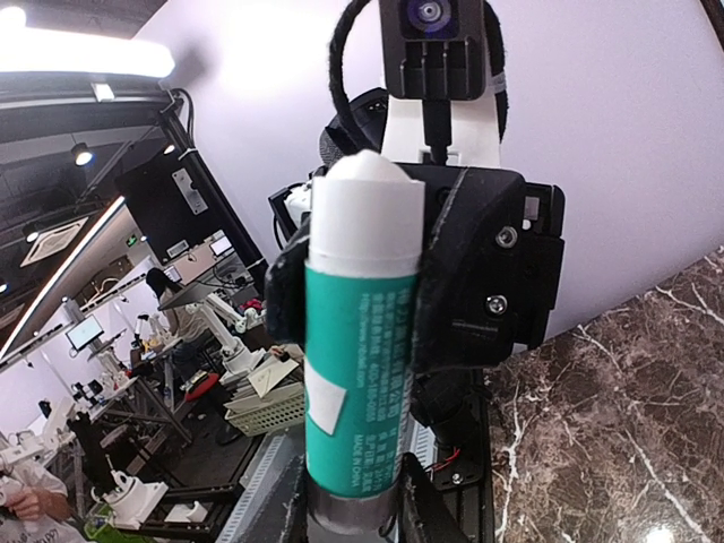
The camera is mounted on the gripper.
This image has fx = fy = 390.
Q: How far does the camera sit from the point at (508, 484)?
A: 0.401 meters from the camera.
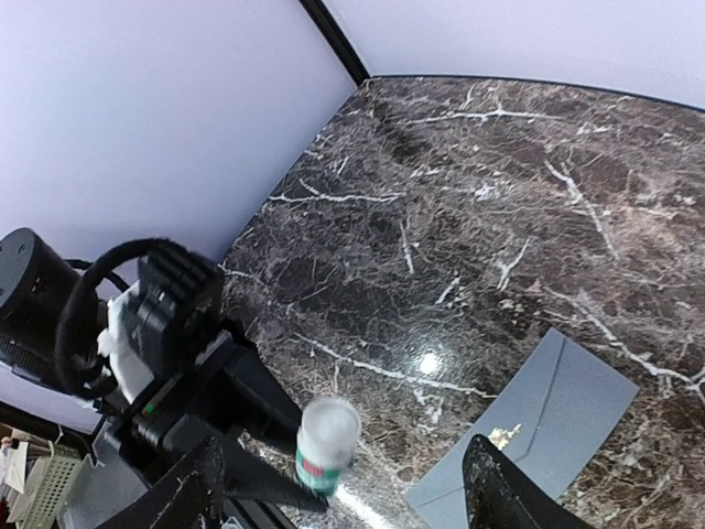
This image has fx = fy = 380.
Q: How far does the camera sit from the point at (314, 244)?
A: 0.566 meters from the camera.
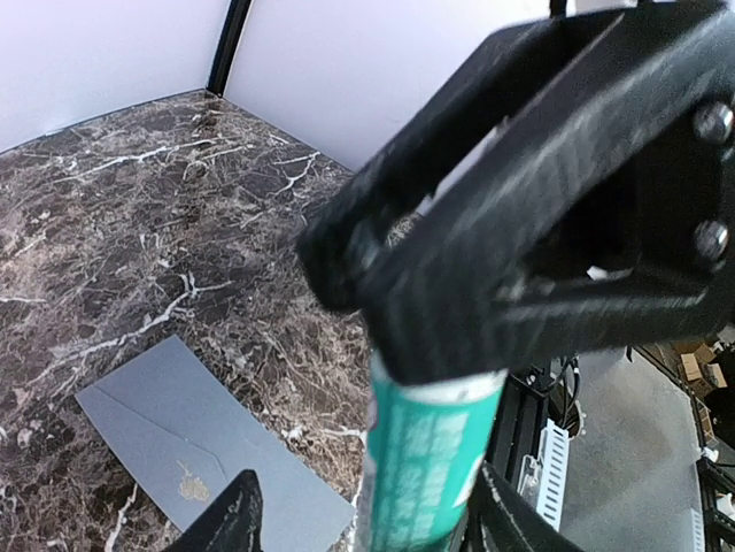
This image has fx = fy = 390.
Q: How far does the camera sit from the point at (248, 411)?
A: 0.308 meters from the camera.
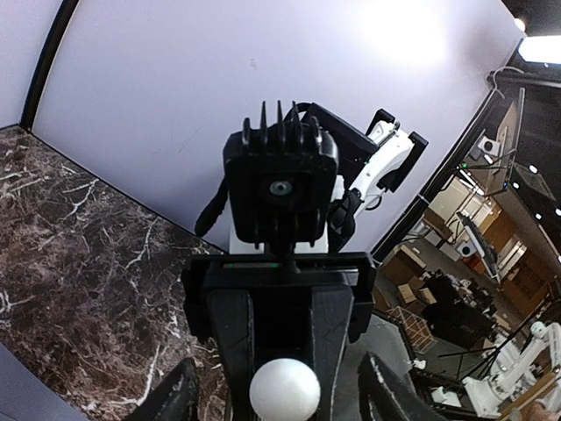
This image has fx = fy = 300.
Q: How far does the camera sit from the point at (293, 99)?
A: 0.618 meters from the camera.
